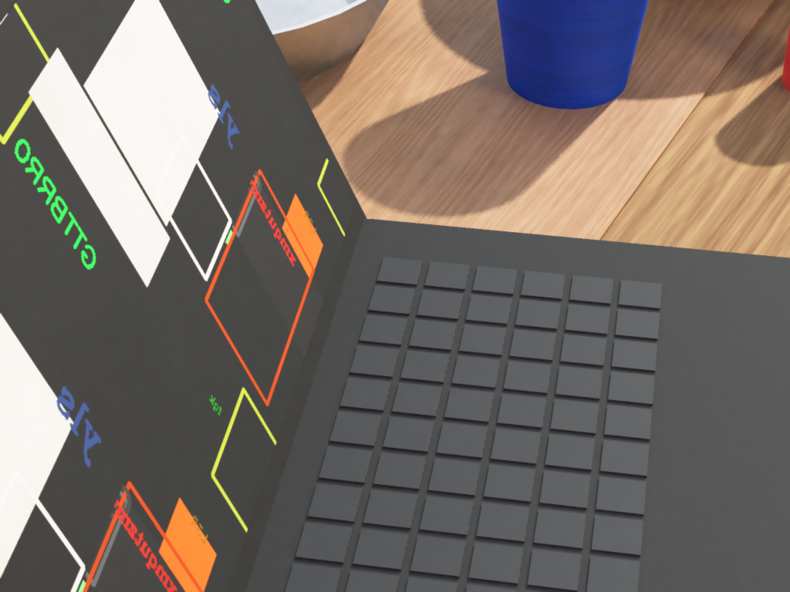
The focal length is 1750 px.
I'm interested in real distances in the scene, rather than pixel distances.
(1) Say how far point (524,340) is from point (117,442). Tell me briefly.
Solution: Looks like 200 mm.
(2) Guess how far point (524,340) is from the lens. Tell me briefly.
Solution: Maybe 661 mm.
(3) Is point (726,337) or point (136,119) the nearer one? Tell me briefly.
Solution: It looks like point (136,119) is nearer.
(4) Estimate the camera's range to point (110,364). Tell me briefly.
Solution: Around 517 mm.
(5) Pick the nearer of point (117,442) and point (774,391). Tell me briefly.
Solution: Point (117,442).
(6) Distance, point (639,480) to point (726,337)? Tell me briefly.
Solution: My estimate is 89 mm.
(7) What's the range from the camera to point (639,480)? Tell me briefly.
Solution: It's about 601 mm away.
(8) Not the pixel distance, the real one: how far is point (110,364) from point (774,391)? Tell me briefly.
Solution: About 253 mm.
